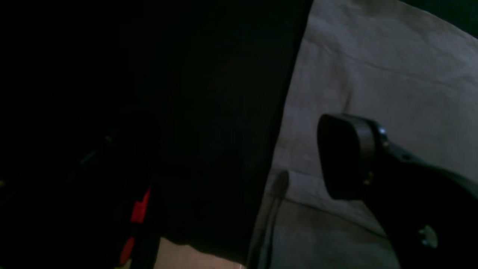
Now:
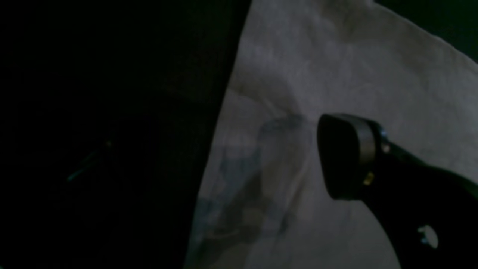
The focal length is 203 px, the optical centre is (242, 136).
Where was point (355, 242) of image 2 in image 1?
[399, 141]
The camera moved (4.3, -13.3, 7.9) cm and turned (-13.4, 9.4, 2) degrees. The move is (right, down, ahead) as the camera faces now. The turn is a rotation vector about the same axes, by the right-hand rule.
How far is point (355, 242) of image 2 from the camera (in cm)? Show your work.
Match in image 1: (399, 141)
Lens distortion: small
With the camera's turn undone = (399, 141) rotated by (13.4, -9.4, -2) degrees = (353, 90)
Disparity in y = 90 - 242 = -152 px
Pixels from centre = 90 - 136 = -46 px
Depth = (focal length · move down - pixels from centre · move ahead) / disparity = (203 · (-13.3) - (-46) · 7.9) / (-152) = (-2699.9 - (-363.4)) / (-152) = -2336.5 / (-152) = 15.4 cm
